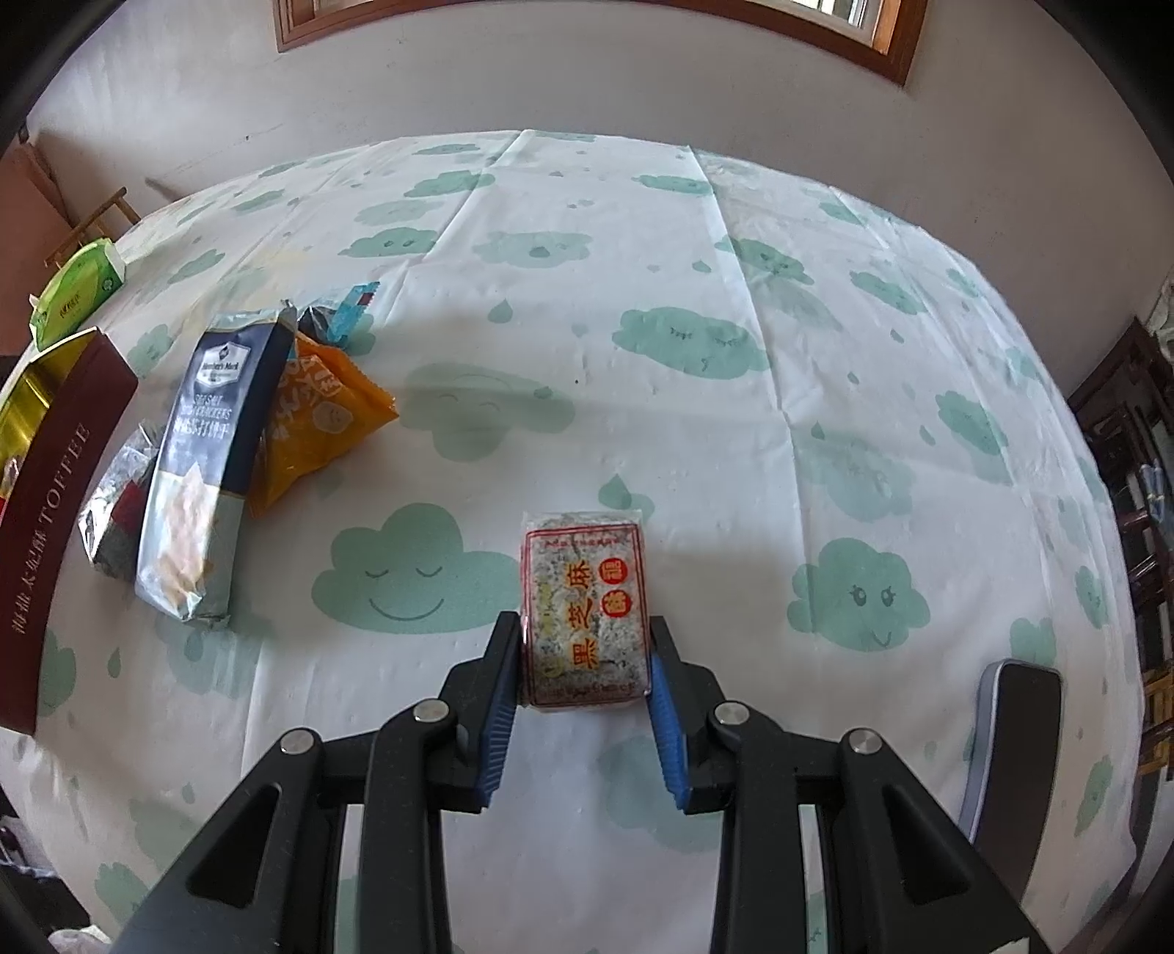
Where in the image do you see the cloud tablecloth, and how far from the camera (in centimetres)? Write skip for anything that's not in the picture.
Answer:
(661,309), 20.0 centimetres
Where in the image do you see the navy cracker bag, and how far from the camera (in centimetres)? Write skip for anything that's not in the picture.
Answer:
(206,463), 11.1 centimetres
Do you see a small sesame cake block anywhere?
Answer:
yes
